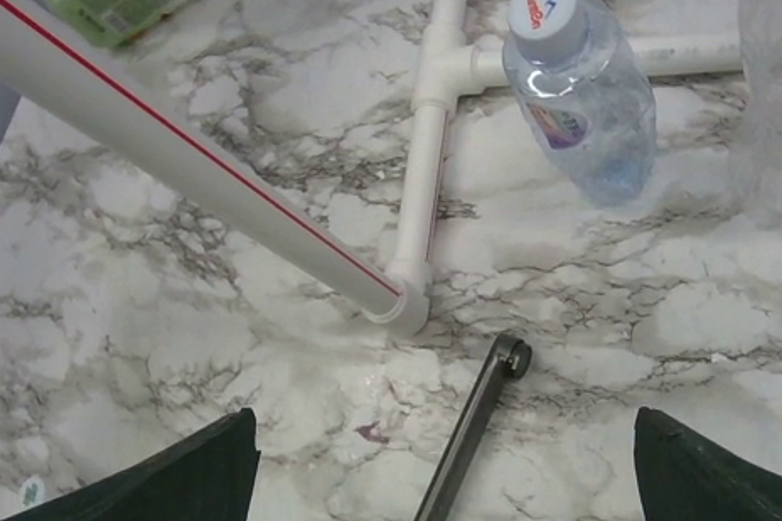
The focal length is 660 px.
- which way should the white cap at pixel x=548, y=16 move sideways to be horizontally centered in the image? one word please.
- Left.
- Would moving the gripper left take it away from the bottle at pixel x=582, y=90? (yes/no)
- Yes.
